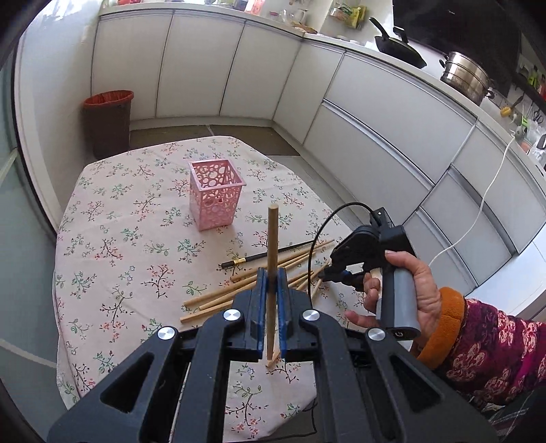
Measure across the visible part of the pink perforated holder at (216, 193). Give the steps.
Actual span ≈ 12.1 cm
Edge pixels: (217, 159), (217, 227)
Span in the image = 227 - 159 = 68 px
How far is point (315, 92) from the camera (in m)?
1.005
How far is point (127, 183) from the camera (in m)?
0.371
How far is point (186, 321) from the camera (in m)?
0.247
